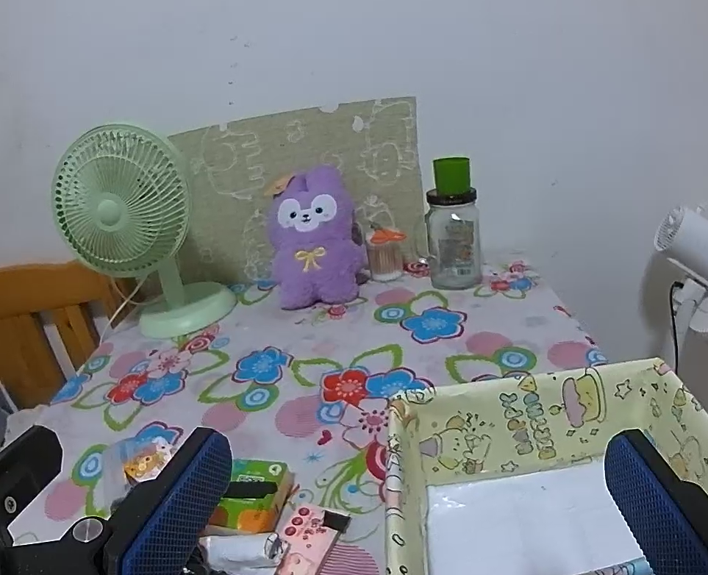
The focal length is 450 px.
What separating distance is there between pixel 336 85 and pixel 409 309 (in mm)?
379

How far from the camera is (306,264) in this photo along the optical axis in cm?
65.5

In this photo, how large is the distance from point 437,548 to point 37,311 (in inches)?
38.24

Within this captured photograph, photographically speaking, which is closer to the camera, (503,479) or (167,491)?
(167,491)

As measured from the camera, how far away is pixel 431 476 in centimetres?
30.5

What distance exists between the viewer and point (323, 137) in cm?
72.0

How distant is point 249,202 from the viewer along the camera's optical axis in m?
0.765

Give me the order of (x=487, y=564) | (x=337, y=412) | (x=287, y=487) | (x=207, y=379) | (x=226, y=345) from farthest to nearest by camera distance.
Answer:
(x=226, y=345) → (x=207, y=379) → (x=337, y=412) → (x=287, y=487) → (x=487, y=564)

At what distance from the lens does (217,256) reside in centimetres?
80.3

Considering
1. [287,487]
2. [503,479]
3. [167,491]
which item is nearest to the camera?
[167,491]

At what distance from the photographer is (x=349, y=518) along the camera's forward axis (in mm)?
306

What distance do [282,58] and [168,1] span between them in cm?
24.6

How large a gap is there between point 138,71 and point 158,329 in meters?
0.449

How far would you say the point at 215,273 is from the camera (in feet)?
2.679

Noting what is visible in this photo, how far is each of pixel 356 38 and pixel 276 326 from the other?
18.36 inches

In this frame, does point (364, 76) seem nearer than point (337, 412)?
No

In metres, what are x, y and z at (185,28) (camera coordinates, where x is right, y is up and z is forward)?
(-0.301, 0.439, 0.646)

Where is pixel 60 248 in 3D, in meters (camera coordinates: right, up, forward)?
(-0.615, 0.085, 0.799)

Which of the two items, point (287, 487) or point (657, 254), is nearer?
point (287, 487)

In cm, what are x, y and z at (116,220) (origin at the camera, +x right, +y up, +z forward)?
(-31.6, 8.8, 53.7)

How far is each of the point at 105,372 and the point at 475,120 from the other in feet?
2.272

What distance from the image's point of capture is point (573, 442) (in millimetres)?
284

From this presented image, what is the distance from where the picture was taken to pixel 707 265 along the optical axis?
57.9 cm
